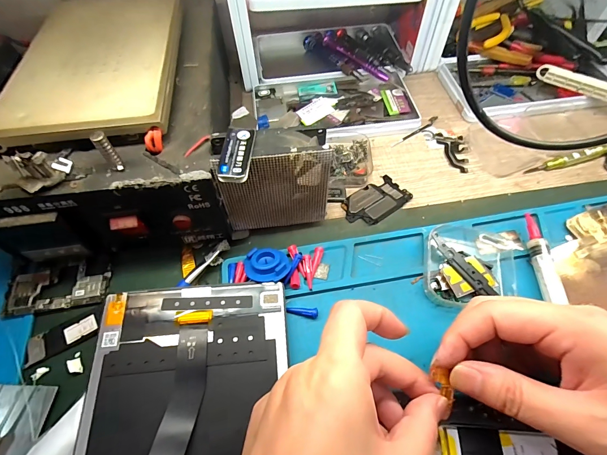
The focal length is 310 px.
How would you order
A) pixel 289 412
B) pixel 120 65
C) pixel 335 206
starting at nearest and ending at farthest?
pixel 289 412, pixel 120 65, pixel 335 206

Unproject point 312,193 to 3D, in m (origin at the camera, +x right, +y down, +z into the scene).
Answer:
(0.008, -0.027, 0.253)

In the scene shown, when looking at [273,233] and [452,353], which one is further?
[273,233]

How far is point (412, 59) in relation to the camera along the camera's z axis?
375 mm

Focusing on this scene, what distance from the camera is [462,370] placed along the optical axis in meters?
0.175

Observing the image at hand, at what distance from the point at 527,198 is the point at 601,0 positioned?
0.283m

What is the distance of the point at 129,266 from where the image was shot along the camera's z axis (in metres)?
0.267

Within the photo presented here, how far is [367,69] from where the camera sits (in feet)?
1.214

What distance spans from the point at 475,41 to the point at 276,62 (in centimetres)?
25.6

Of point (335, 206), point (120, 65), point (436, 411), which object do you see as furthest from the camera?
point (335, 206)

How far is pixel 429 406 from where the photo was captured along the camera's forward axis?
0.550 ft

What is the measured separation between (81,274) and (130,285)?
0.130ft

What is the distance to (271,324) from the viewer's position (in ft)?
0.719

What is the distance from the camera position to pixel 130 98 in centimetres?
20.9

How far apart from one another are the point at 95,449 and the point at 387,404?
17.1 centimetres

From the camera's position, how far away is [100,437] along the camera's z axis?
0.605 feet

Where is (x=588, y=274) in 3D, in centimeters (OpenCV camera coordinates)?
(21.7, 3.6, 24.0)

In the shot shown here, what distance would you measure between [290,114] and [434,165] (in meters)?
0.164

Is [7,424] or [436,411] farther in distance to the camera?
[7,424]

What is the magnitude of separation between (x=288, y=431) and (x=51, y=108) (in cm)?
24.0

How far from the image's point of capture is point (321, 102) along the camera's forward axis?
36.2 centimetres

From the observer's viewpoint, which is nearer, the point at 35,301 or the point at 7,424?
the point at 7,424

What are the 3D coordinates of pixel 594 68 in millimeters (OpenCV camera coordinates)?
(345, -189, 373)
